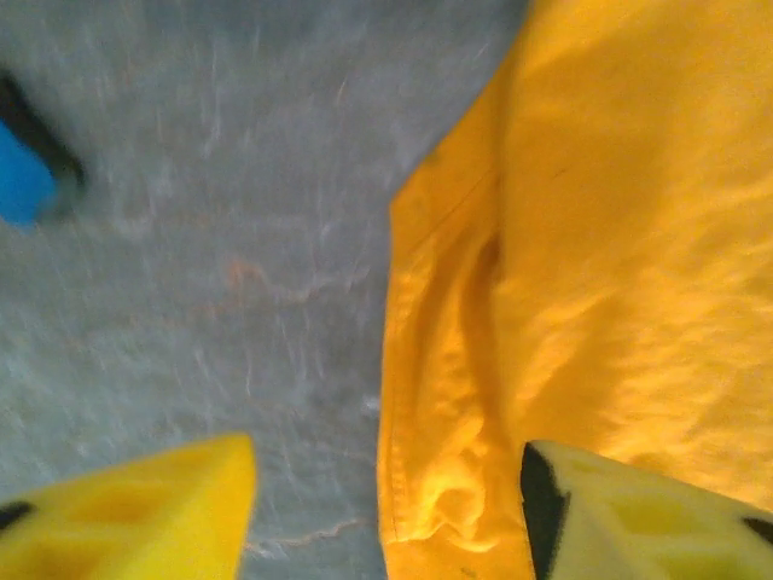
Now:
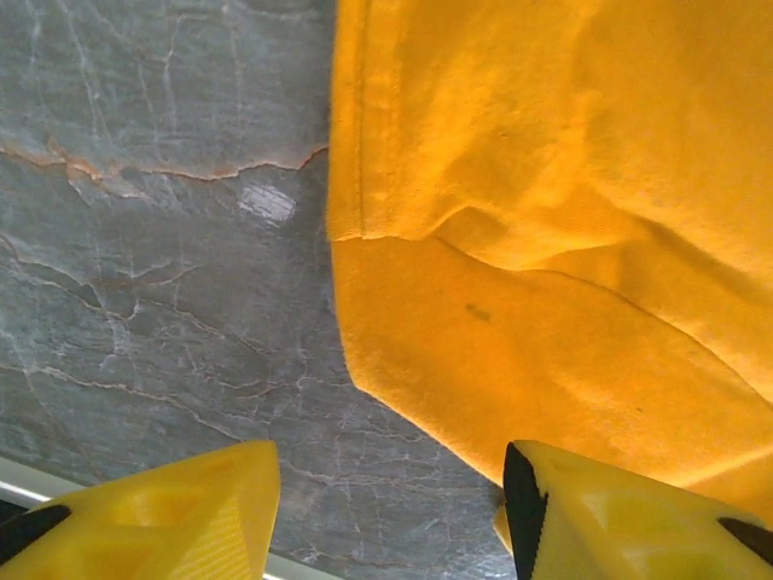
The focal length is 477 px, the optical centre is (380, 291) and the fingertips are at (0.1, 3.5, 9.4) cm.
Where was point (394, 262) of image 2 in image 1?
[415, 550]
